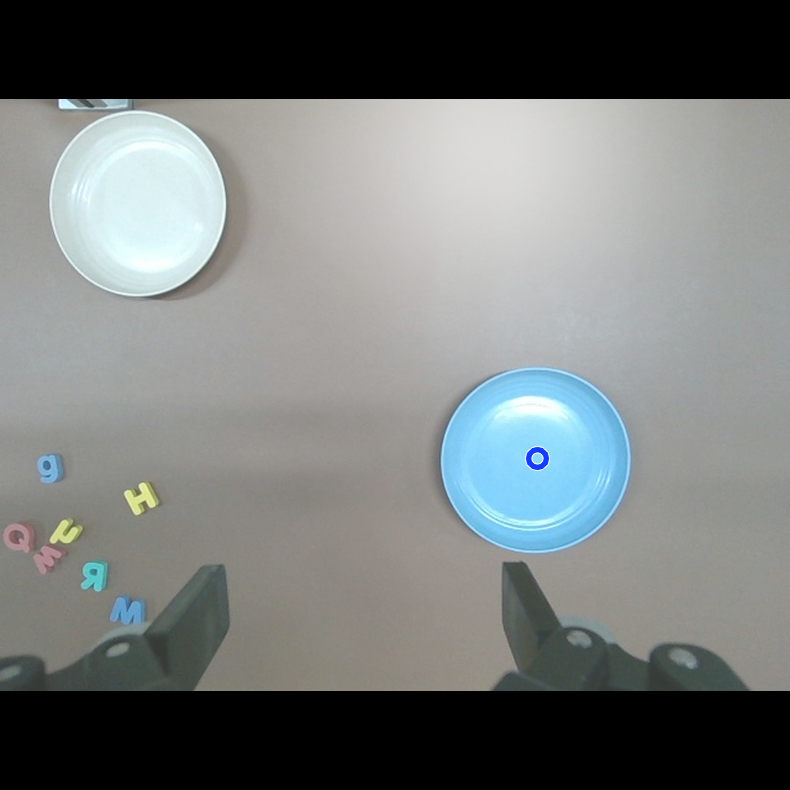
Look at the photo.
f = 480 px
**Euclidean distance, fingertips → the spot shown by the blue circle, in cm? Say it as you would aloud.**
Thirty-nine centimetres

